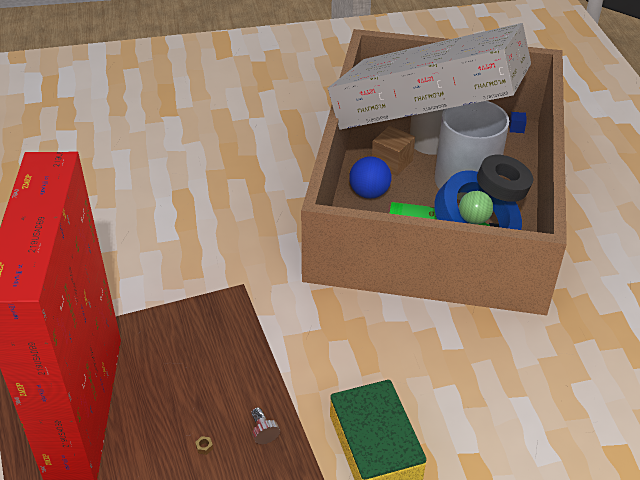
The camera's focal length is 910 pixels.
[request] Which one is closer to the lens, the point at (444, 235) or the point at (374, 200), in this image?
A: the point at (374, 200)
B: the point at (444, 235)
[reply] B
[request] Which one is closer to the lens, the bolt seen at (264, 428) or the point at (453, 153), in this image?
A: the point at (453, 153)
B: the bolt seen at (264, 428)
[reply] B
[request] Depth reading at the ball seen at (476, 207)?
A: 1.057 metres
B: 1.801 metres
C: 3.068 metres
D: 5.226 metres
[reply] A
